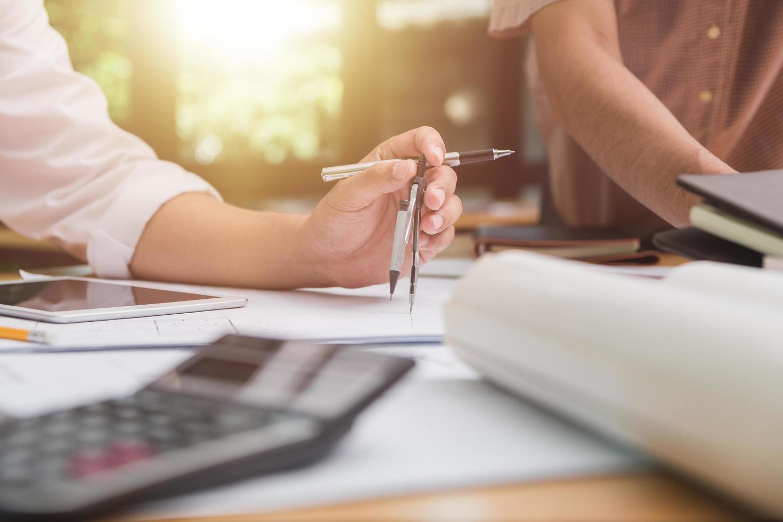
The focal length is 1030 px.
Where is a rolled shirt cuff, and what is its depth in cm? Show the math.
Pixel: (136, 217)
Edge pixels: (90, 265), (182, 170)
Apparent span = √((182 − 90)² + (265 − 170)²) = 132 px
True span ≈ 10.3 cm
Distance = focal length × true span ÷ apparent span = 1030 × 10.3 ÷ 132 = 80.4 cm
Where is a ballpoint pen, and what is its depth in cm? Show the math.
Pixel: (446, 161)
Edge pixels: (321, 173), (514, 152)
Apparent span = √((514 − 321)² + (173 − 152)²) = 194 px
True span ≈ 13.8 cm
Distance = focal length × true span ÷ apparent span = 1030 × 13.8 ÷ 194 = 73.3 cm
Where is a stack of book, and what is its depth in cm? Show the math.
Pixel: (564, 243)
Edge pixels: (475, 235), (655, 253)
Apparent span = √((655 − 475)² + (253 − 235)²) = 181 px
True span ≈ 15.2 cm
Distance = focal length × true span ÷ apparent span = 1030 × 15.2 ÷ 181 = 86.5 cm
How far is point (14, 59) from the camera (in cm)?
81.8
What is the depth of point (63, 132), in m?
0.823
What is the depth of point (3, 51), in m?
0.815
